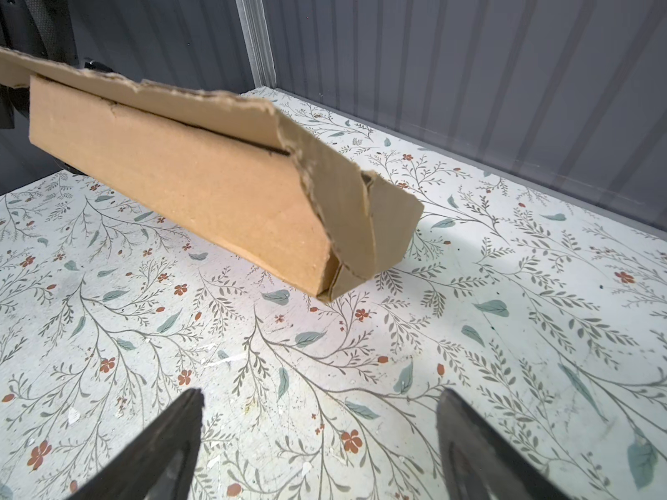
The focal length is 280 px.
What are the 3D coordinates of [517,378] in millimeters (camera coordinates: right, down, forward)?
(155, 103, 251)

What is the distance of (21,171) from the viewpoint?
1.710 feet

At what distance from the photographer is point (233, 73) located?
2.363 ft

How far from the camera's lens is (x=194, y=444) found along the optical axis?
0.286 ft

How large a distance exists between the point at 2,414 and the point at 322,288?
1.181 feet

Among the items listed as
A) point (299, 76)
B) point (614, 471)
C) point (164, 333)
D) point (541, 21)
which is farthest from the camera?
point (299, 76)

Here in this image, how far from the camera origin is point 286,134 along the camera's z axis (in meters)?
0.07

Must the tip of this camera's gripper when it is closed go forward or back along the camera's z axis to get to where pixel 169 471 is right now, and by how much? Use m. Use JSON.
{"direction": "back", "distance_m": 0.019}

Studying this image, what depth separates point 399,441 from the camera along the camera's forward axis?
0.23 m

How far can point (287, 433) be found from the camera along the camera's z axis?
0.761 feet

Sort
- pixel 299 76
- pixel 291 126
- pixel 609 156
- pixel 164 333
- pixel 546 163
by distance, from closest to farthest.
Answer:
pixel 291 126, pixel 164 333, pixel 609 156, pixel 546 163, pixel 299 76

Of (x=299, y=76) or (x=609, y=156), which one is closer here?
(x=609, y=156)

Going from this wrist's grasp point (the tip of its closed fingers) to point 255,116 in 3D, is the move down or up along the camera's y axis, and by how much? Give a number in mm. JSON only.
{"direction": "up", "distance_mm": 81}

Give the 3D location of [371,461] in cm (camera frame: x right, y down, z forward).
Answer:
(2.8, 15.0, 21.8)

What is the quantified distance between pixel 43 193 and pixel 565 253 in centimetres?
81.8

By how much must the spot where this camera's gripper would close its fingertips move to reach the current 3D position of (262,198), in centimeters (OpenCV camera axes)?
(-2.3, -6.8, 1.8)

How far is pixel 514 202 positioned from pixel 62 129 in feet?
1.56

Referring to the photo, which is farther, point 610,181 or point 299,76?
point 299,76

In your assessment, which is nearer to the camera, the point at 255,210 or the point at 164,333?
the point at 255,210

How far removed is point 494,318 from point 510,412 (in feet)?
0.26

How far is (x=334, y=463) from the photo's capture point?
0.22 meters

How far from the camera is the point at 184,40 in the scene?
609 mm

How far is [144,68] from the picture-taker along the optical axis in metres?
0.58

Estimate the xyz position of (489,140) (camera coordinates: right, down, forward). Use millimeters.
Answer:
(247, -165, 460)

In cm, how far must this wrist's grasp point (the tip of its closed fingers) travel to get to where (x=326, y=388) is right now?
17.2

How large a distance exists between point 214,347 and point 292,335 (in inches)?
3.16

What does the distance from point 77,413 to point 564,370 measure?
0.43 m
